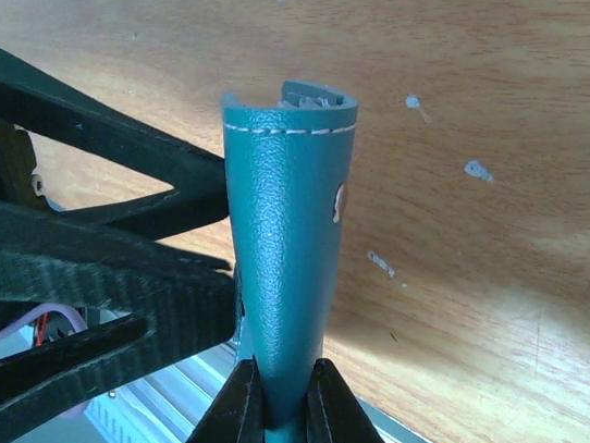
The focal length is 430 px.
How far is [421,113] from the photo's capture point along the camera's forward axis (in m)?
0.135

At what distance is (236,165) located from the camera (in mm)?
67

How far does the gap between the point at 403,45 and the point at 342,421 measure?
0.376ft

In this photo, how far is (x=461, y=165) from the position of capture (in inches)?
5.12

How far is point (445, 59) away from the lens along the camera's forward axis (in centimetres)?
12.8

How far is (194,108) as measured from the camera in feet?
0.672

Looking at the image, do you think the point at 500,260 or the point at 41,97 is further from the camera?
the point at 500,260

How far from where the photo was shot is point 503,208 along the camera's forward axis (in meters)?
0.124

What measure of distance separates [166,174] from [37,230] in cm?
5.0

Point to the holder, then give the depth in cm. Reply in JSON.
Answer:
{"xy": [285, 222], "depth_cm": 6.6}

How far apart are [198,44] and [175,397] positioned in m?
0.200

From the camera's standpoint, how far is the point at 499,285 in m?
0.128

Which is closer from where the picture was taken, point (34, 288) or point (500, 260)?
point (34, 288)

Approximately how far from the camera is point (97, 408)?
324 mm

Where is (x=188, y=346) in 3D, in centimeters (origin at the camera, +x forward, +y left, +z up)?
(7.8, 2.0, -2.3)

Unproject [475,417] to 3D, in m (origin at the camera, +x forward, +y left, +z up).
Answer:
(0.139, -0.059, -0.064)

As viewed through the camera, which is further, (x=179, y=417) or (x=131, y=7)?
(x=179, y=417)

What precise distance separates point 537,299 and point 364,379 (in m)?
0.072
